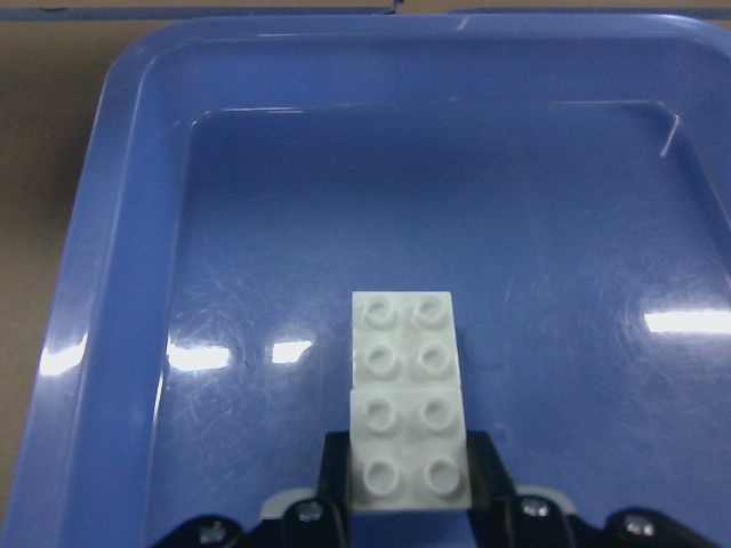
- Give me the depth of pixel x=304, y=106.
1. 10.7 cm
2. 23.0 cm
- 2
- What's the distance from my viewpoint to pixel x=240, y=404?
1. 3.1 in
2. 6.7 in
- 2
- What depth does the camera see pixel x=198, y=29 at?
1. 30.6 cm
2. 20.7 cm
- 2
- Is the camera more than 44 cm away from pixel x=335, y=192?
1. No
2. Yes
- 1
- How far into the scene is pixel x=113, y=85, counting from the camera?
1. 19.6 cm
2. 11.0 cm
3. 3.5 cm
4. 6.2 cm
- 1
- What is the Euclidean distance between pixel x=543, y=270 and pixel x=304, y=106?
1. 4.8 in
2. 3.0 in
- 1
